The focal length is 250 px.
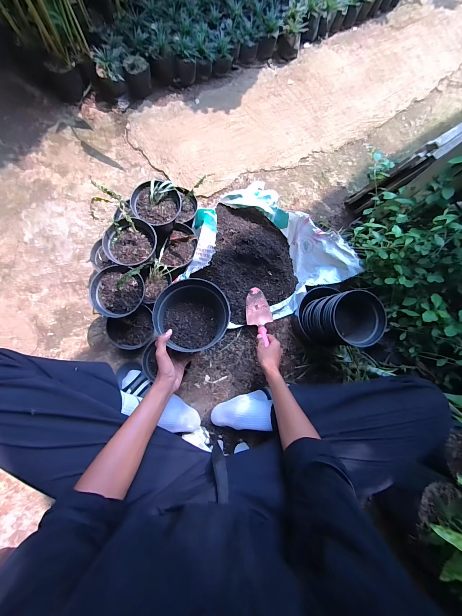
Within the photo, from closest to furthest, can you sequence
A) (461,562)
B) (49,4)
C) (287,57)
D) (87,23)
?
(461,562) < (49,4) < (87,23) < (287,57)

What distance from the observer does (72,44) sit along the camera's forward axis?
830 millimetres

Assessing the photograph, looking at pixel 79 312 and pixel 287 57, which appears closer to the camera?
pixel 79 312

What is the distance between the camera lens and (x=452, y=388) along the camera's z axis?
68.6 centimetres

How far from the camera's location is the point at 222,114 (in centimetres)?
98.9

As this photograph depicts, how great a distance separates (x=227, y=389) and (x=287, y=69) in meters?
1.297

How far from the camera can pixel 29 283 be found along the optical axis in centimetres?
79.3

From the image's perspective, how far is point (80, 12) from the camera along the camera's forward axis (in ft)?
2.720

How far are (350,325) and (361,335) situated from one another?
4.2cm

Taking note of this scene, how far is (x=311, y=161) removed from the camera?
3.302ft

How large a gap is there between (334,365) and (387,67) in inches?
52.47

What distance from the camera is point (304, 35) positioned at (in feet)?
3.482

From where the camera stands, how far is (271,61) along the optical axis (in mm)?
1049

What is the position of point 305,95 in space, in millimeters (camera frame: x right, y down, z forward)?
(306, -875, 1046)

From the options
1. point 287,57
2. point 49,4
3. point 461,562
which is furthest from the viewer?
point 287,57

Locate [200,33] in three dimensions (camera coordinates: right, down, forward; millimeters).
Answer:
(-114, -1014, 939)

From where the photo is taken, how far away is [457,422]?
654mm

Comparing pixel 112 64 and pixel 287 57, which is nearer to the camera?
pixel 112 64

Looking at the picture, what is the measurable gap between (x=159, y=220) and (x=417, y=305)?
0.749 metres

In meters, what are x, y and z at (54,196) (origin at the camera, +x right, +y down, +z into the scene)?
(-0.594, -0.374, 0.853)

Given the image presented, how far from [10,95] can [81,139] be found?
0.946ft

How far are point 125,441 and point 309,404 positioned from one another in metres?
0.389
